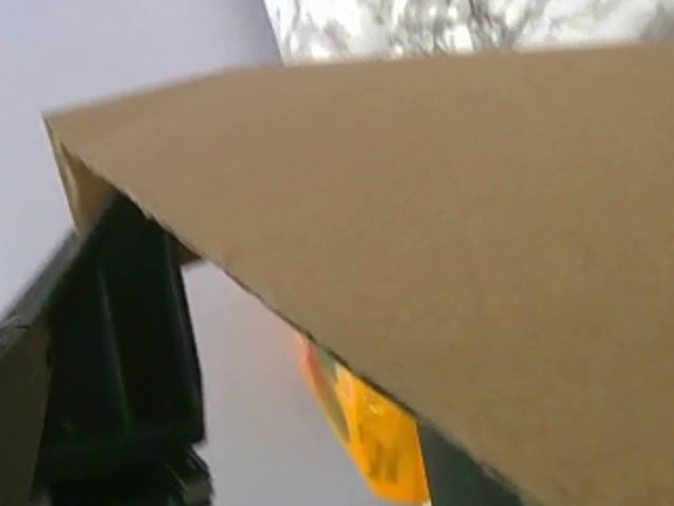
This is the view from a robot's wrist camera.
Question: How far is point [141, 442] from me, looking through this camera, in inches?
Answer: Looks like 9.4 inches.

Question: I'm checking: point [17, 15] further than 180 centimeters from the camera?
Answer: no

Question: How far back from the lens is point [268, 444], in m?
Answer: Roughly 0.724 meters.

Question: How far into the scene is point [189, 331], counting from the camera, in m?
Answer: About 0.254 meters.

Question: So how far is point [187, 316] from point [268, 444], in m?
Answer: ~0.493 meters

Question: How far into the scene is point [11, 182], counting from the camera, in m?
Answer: Looks like 0.704 meters.

